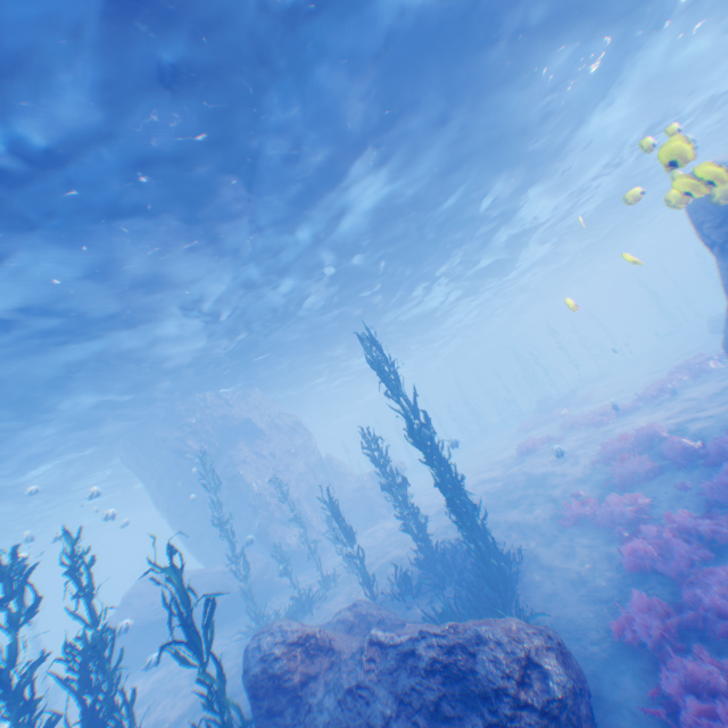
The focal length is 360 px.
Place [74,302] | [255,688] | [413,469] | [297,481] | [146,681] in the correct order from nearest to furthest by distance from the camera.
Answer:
[255,688] → [74,302] → [146,681] → [297,481] → [413,469]

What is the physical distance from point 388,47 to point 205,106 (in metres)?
4.85

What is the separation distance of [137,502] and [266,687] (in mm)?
50344

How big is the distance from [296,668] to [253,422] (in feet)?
61.4

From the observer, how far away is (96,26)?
6453 millimetres

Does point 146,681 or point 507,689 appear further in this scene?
point 146,681

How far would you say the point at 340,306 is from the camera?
877 inches

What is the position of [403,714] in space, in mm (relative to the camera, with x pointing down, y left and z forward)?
(5483, -613, 5688)

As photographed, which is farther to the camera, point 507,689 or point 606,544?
point 606,544

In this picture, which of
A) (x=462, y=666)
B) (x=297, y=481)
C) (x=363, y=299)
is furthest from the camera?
(x=297, y=481)

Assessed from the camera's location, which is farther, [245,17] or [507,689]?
[245,17]

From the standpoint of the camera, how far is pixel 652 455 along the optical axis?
12.6 metres

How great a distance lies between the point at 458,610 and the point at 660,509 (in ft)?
21.9

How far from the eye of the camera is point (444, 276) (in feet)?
85.9

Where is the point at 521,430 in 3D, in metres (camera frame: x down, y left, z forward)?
(5.20, -12.32, 28.47)

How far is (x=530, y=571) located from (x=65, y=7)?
16.6m

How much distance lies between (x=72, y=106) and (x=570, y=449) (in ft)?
67.4

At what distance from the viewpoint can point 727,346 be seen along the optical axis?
10.6m

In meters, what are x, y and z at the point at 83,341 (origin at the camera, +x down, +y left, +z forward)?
(-0.85, 10.71, 13.91)

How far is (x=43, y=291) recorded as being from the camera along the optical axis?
36.0ft

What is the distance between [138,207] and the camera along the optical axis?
32.7ft

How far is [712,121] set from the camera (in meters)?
23.8

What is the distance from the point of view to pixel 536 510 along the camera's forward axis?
1386cm
